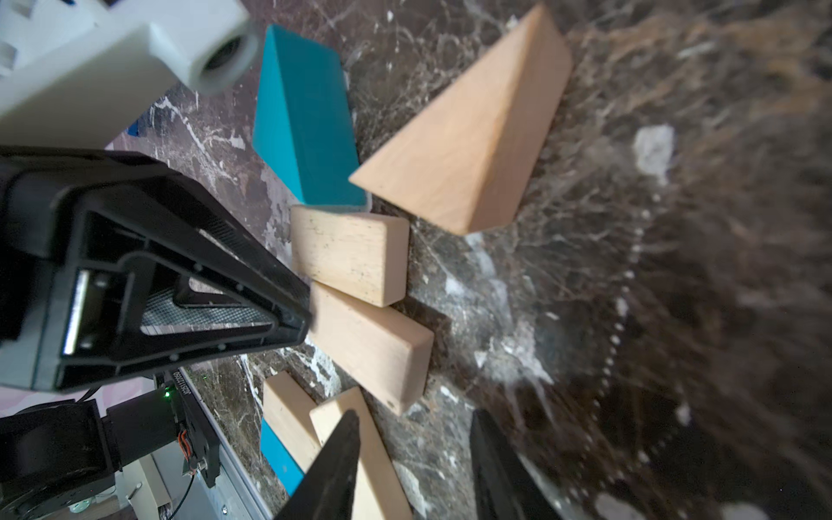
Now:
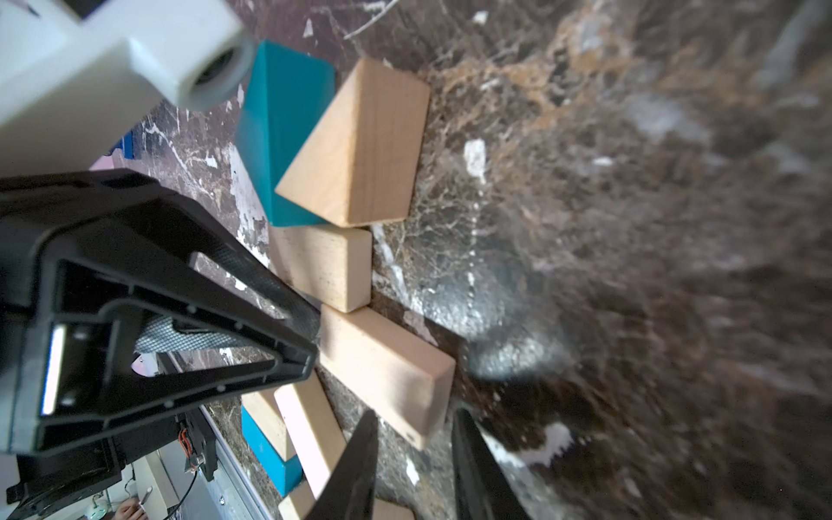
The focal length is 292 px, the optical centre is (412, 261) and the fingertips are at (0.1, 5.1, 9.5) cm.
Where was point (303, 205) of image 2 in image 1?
[392, 199]
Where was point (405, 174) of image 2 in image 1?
[525, 167]
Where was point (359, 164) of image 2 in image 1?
[498, 155]
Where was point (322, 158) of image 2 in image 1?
[441, 144]
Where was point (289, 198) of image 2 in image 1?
[369, 189]
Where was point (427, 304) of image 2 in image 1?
[543, 332]
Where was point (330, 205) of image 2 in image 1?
[446, 206]
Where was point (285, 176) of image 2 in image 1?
[368, 163]
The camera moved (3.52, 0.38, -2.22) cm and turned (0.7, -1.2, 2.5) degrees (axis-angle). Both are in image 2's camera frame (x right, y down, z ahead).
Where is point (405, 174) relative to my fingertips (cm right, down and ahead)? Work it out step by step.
In image 1: (525, 167)
Lens distortion: small
Corrected for the turn = (525, 167) rotated by (-0.7, 1.2, -2.5) degrees = (527, 165)
Shift in x = 527 - 405 = 122 px
Pixels from centre = 527 - 412 = 115 px
Depth = (focal length * move right - pixels from centre * move ahead) / shift = (292 * 3.52 - 115 * (-2.22)) / 122 = (1027.84 - (-255.3)) / 122 = 1283.14 / 122 = 10.5 cm
Right of the camera ≈ -0.3 cm
Down from the camera ≈ -2.9 cm
Offset = (right, down, depth) - fingertips = (-0.3, -2.9, 10.5) - (0.1, 5.1, 9.5) = (-0.4, -8.0, 1.0) cm
Would the fingertips close on that exact spot? no
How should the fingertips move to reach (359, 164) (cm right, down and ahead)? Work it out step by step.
In image 1: (498, 155)
Lens distortion: small
Corrected for the turn = (498, 155) rotated by (-0.7, 1.2, -2.5) degrees = (500, 155)
Shift in x = 500 - 359 = 141 px
Pixels from centre = 500 - 412 = 88 px
Depth = (focal length * move right - pixels from centre * move ahead) / shift = (292 * 3.52 - 88 * (-2.22)) / 141 = (1027.84 - (-195.36)) / 141 = 1223.2 / 141 = 8.7 cm
Right of the camera ≈ -1.6 cm
Down from the camera ≈ -2.7 cm
Offset = (right, down, depth) - fingertips = (-1.6, -2.7, 8.7) - (0.1, 5.1, 9.5) = (-1.7, -7.8, -0.8) cm
Would the fingertips close on that exact spot? no
